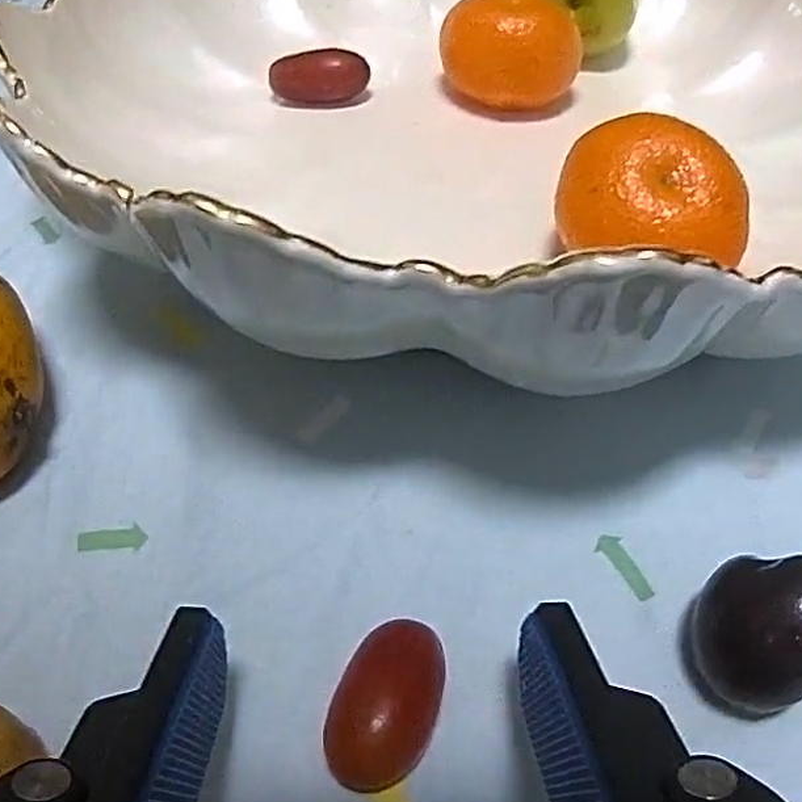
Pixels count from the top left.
If the small dark-red oval fruit at (326, 75) got shoved away from the dark round fruit at (769, 625), would it move to the right from the camera's view?
Answer:
No.
A card covers exactly one half of the image, right or left. Which half must it be if the dark round fruit at (769, 625) is showing?
Answer:
Left.
Suppose the wrist-camera picture is spun 180 degrees. Of the small dark-red oval fruit at (326, 75) or the dark round fruit at (769, 625), which ends up closer to the image's bottom?
Answer:
The small dark-red oval fruit.
